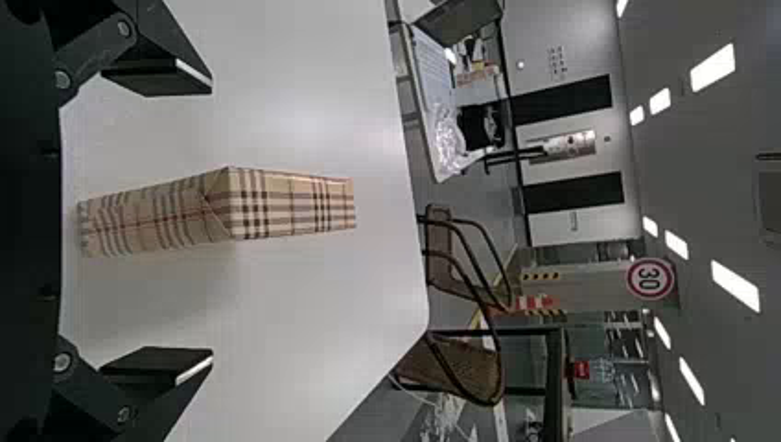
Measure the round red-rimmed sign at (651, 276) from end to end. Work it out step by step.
Physical size ~ 44.5 cm
Edge pixels: (651, 258), (651, 299)
Size in the image = 299 - 258 = 41 px
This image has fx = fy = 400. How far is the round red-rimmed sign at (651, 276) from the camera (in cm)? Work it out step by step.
Distance = focal length * physical size / size in the image = 400 * 44.5 / 41 = 434.1 cm
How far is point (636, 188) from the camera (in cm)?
887.5
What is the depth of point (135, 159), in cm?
25.1
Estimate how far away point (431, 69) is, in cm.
124.2
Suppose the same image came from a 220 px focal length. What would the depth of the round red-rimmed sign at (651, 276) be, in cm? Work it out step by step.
Distance = focal length * physical size / size in the image = 220 * 44.5 / 41 = 238.8 cm
